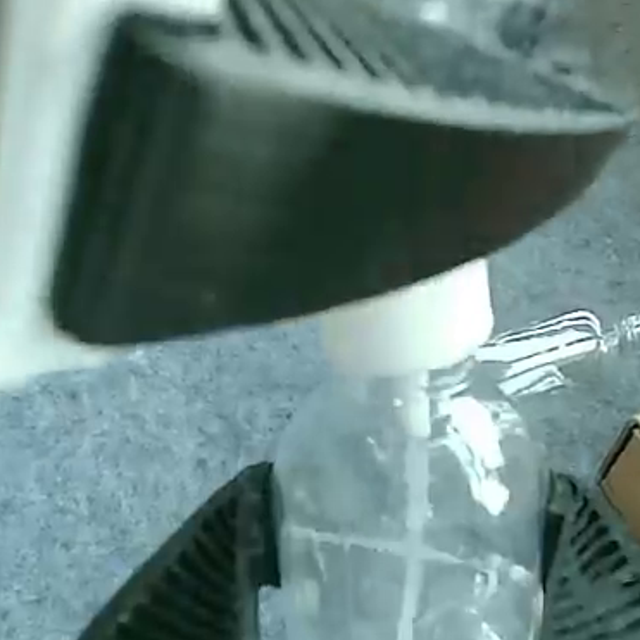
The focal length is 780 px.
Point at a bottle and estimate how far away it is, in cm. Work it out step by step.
Location: (409, 475)
Edge pixels: (281, 519), (544, 504)
Apparent size = √((544 − 281)² + (519 − 504)²) = 263 px
Actual size ≈ 3.8 cm
Depth = focal length × actual size ÷ apparent size = 780 × 3.8 ÷ 263 = 11.3 cm
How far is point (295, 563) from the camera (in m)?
0.114
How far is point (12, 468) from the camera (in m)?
0.253
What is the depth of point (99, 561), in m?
0.238
